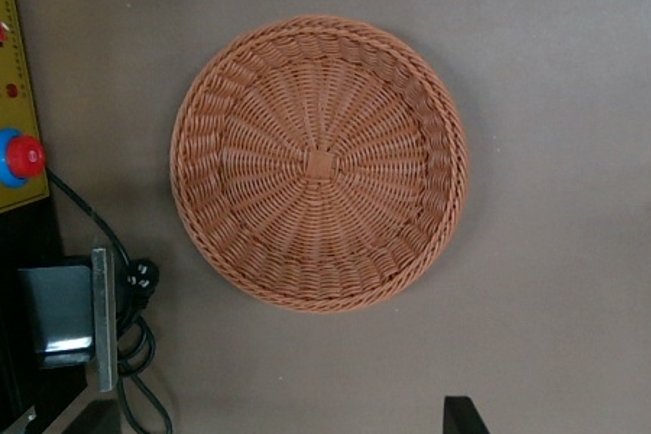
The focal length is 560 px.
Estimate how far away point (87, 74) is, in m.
0.590
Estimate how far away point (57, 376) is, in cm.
59.5
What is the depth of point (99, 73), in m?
0.590
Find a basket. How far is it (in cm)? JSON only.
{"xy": [320, 145], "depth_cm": 58.4}
